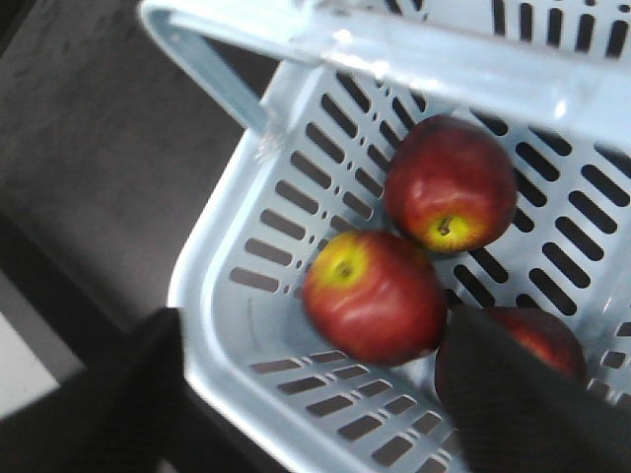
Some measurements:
(1) The spot at (385, 204) is how far from the camera?
Options: 6.0 inches | 11.7 inches
Solution: 11.7 inches
(2) the depth at the spot at (346, 384)?
Options: 10.0 inches | 7.1 inches | 14.2 inches
Solution: 10.0 inches
(3) Depth to the spot at (593, 365), please.
Options: 5.7 inches | 10.9 inches
Solution: 10.9 inches
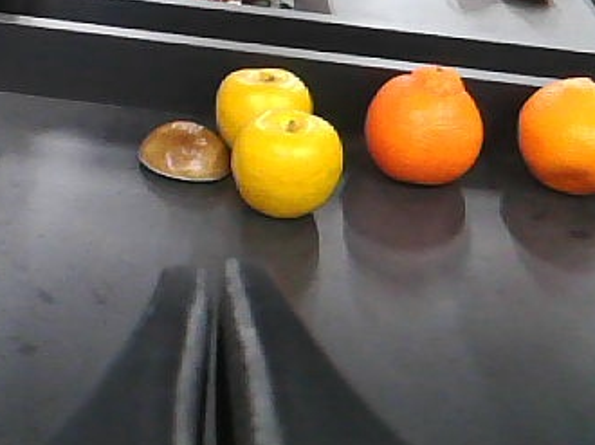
(4) The spot at (507, 244) is how far from the camera?
Options: 27.8 inches | 17.4 inches | 44.5 inches | 71.3 inches
Solution: 27.8 inches
(5) the depth at the spot at (242, 281)?
Options: 4.3 inches | 2.1 inches
Solution: 4.3 inches
(6) Depth to the spot at (188, 150), please.
Options: 85.1 inches | 49.2 inches | 28.4 inches
Solution: 28.4 inches
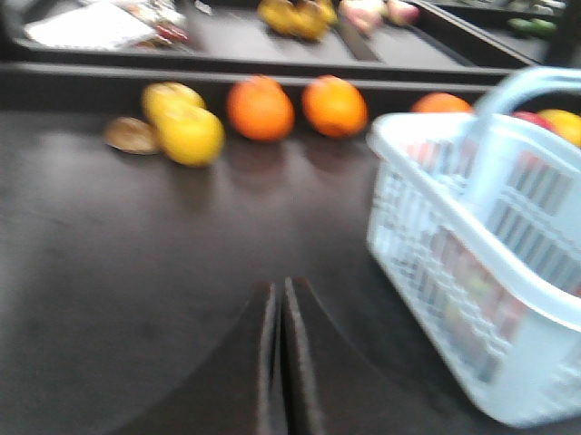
(7) The spot at (333, 217) is how far from the camera?
Options: 12.1 inches | 22.8 inches
Solution: 22.8 inches
(8) the depth at the spot at (269, 388)?
Options: 3.1 inches | 2.1 inches | 4.6 inches | 1.4 inches
Solution: 3.1 inches
(9) Depth to the spot at (198, 404), please.
Options: 0.7 inches | 2.5 inches | 1.4 inches | 0.4 inches
Solution: 2.5 inches
